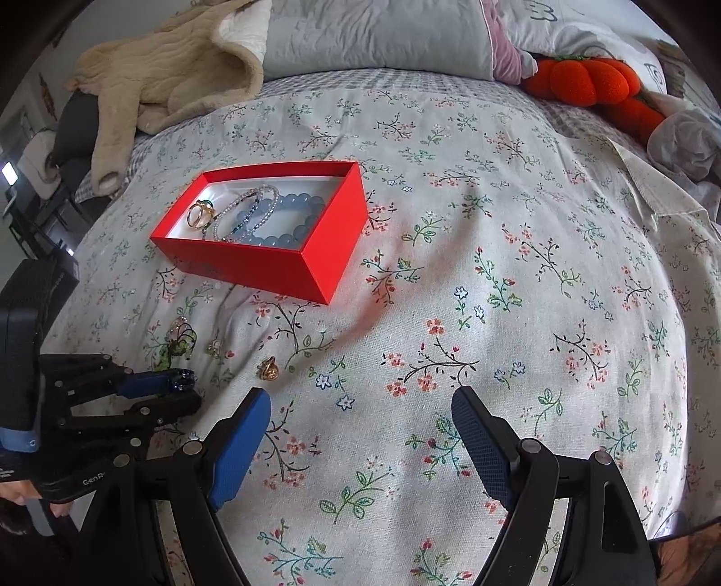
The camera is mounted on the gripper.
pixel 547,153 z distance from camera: 26.8 centimeters.
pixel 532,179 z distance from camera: 26.5 centimeters.
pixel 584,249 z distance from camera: 19.1 centimeters.
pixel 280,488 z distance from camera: 13.1 centimeters.
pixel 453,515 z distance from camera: 11.8 centimeters.
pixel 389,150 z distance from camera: 30.4 centimeters.
